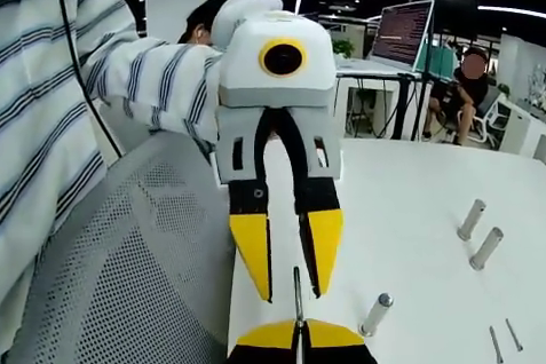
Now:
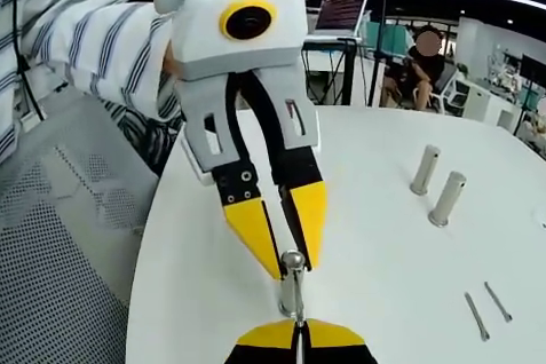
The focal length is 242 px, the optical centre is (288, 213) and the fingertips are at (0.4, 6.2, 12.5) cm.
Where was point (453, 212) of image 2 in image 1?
[490, 259]
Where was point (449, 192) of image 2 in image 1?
[489, 243]
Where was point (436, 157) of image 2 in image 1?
[482, 211]
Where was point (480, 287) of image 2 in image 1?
[501, 323]
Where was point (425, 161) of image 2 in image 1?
[472, 214]
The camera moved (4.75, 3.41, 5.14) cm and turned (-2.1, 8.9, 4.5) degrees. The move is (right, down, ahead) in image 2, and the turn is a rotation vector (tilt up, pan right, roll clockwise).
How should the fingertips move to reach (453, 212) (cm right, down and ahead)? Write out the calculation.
Same point in image 1: (490, 259)
Lens distortion: too large to triangulate
Depth ≈ 26.4 cm
Right of the camera ≈ 21.7 cm
Down from the camera ≈ -0.1 cm
Offset = (right, down, depth) - fingertips = (21.7, -0.1, 26.4) - (0.4, 6.2, 12.5) = (21.3, -6.3, 13.9) cm
If I closed now, would that point be between the fingertips? no
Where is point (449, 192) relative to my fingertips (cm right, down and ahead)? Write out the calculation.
Same point in image 1: (489, 243)
Lens distortion: too large to triangulate
Depth ≈ 21.9 cm
Right of the camera ≈ 17.3 cm
Down from the camera ≈ -2.2 cm
Offset = (right, down, depth) - fingertips = (17.3, -2.2, 21.9) - (0.4, 6.2, 12.5) = (16.9, -8.4, 9.4) cm
If I closed now, would that point be between the fingertips? no
